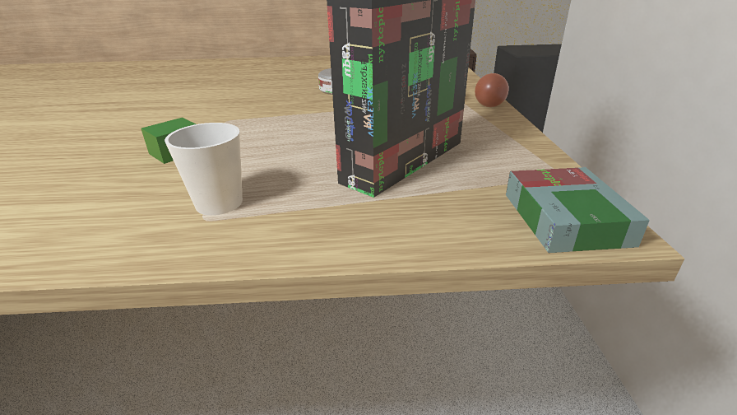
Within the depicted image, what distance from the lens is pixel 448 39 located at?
1.566 ft

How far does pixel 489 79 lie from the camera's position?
2.281 feet

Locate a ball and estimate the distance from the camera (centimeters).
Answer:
[491, 90], 69.3 centimeters

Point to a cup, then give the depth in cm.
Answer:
(209, 165), 40.1 cm

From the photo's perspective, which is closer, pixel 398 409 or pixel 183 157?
pixel 183 157

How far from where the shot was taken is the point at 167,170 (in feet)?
1.751

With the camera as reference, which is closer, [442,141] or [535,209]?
[535,209]

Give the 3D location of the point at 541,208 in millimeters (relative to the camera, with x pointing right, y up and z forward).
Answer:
(160, -1, 381)

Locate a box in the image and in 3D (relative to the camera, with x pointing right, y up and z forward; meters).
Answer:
(574, 210), at (0.188, -0.003, 0.376)

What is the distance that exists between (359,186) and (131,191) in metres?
0.269

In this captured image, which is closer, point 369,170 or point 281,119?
point 369,170

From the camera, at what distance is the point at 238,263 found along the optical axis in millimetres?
368

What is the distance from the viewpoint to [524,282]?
37.1 cm

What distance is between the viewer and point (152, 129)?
55.3 cm

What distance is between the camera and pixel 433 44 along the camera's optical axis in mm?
456

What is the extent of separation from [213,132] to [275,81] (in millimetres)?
494

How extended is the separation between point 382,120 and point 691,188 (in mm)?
654

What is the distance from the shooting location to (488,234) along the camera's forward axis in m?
0.400

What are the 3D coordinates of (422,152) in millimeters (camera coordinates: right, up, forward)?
(67, 68, 515)

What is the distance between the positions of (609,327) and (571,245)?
797 millimetres
